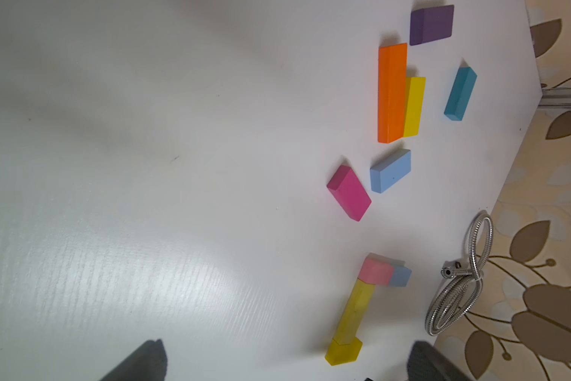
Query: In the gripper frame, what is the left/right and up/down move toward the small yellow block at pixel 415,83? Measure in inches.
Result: To center the small yellow block at pixel 415,83 on the tool axis, the gripper moves 6in to the right and 3in up.
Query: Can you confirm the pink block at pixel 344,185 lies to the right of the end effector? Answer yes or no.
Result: yes
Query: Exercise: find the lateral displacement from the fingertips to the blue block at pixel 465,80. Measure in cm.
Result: About 24cm to the right, I think.
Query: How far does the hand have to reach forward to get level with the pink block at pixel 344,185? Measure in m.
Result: Looks like 0.18m.
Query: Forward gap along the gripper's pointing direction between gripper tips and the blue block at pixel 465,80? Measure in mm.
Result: 315mm from the fingertips.
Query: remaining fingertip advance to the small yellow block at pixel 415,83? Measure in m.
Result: The small yellow block at pixel 415,83: 0.24m.
